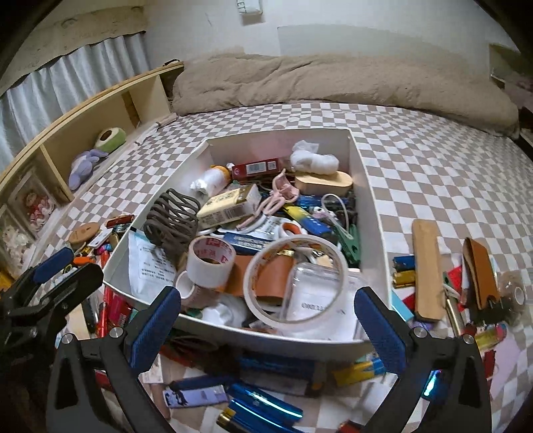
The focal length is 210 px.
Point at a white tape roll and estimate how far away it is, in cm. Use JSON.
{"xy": [213, 269], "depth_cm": 17.0}
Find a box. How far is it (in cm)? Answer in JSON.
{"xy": [265, 145], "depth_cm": 34.0}
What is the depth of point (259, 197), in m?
0.267
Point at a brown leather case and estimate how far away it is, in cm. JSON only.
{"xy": [272, 277], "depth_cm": 18.1}
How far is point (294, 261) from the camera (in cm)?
19.4
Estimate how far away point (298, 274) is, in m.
0.170
